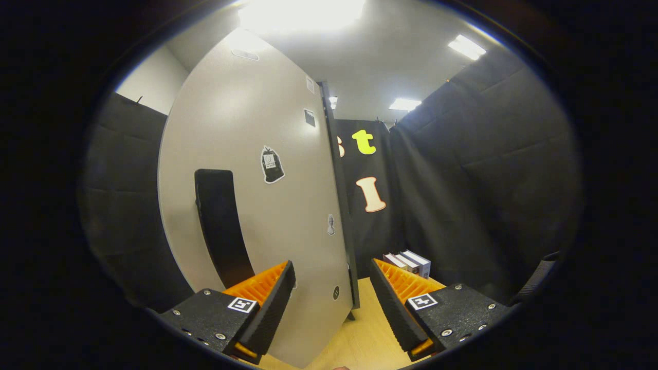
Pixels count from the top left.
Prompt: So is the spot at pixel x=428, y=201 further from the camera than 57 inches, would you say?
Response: no

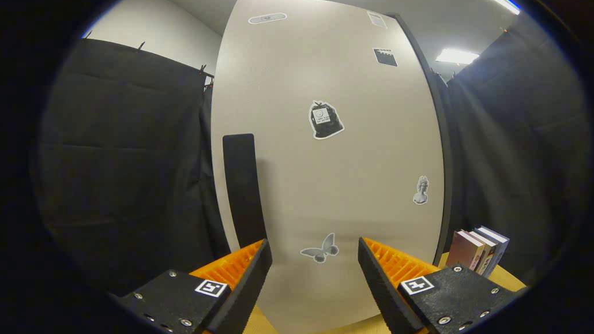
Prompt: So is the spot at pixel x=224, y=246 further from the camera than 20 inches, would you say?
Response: yes

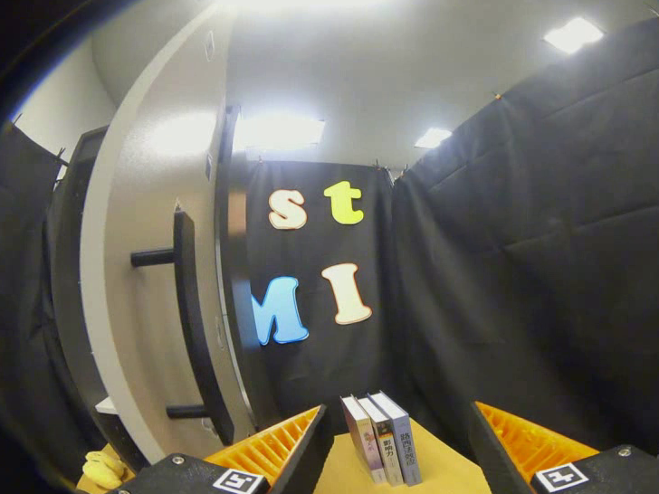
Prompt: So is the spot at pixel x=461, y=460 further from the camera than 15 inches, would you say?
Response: yes

